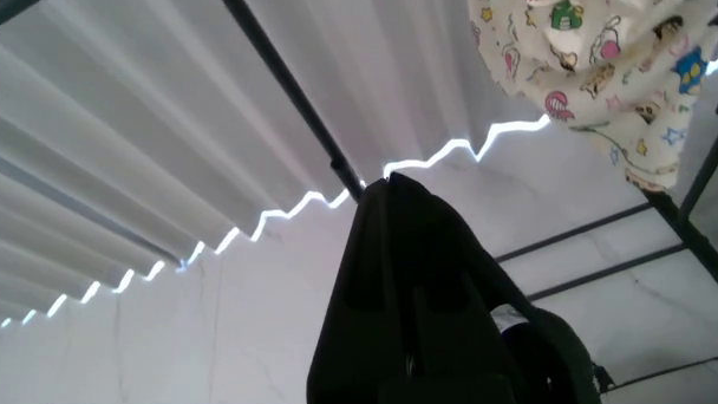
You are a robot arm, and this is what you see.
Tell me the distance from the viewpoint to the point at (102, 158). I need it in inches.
around 48.3 in
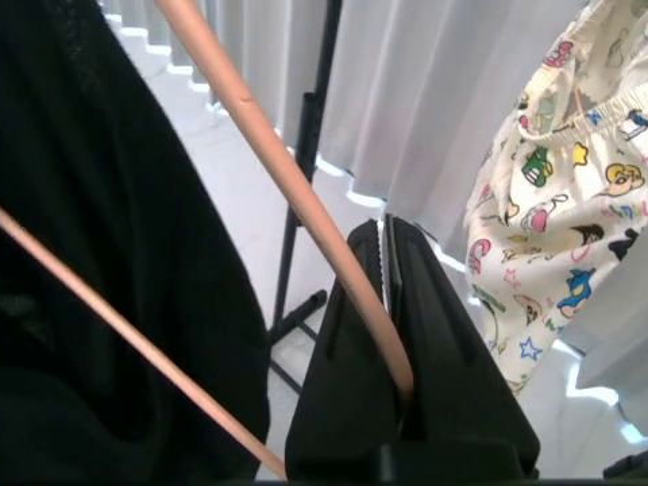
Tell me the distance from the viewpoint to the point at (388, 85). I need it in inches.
around 56.7 in
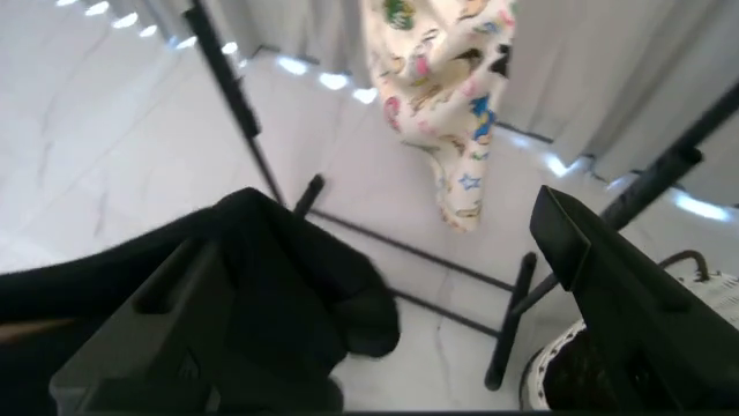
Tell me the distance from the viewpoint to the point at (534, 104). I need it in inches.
around 48.9 in
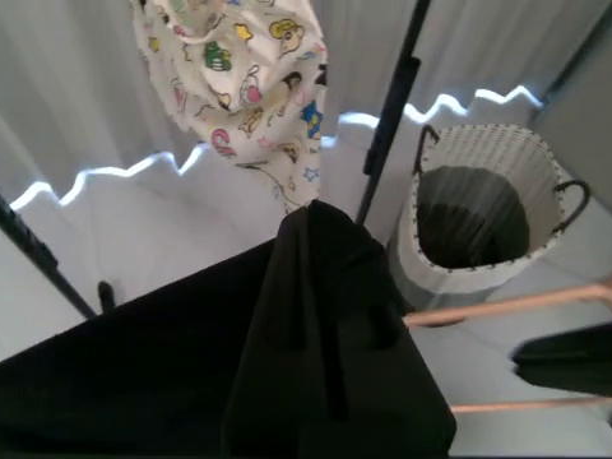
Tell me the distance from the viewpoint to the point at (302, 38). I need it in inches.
around 18.5 in
